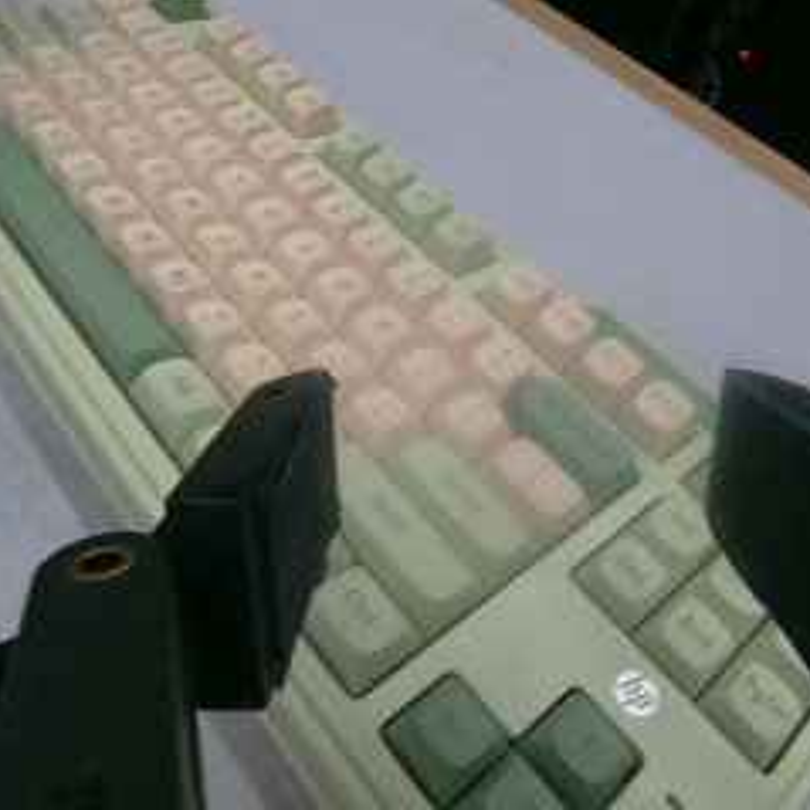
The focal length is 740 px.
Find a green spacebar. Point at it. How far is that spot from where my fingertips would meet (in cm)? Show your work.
Where the fingertips would meet: at (524, 446), depth ~ 11.2 cm
Green spacebar: at (130, 340), depth ~ 18.2 cm
Forward = object depth - fingertip depth = 18.2 - 11.2 = 7.0 cm
Right of the fingertips ~ -9.2 cm
Down from the fingertips ~ -2.2 cm
Total distance = sqrt(forward**2 + right**2 + down**2) = sqrt(7.0**2 + (-9.2)**2 + (-2.2)**2) = 11.8 cm
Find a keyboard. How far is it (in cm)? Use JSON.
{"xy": [205, 242], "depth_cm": 21.2}
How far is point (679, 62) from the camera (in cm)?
171.5
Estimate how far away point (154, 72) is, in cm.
27.2
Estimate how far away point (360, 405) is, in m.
0.18
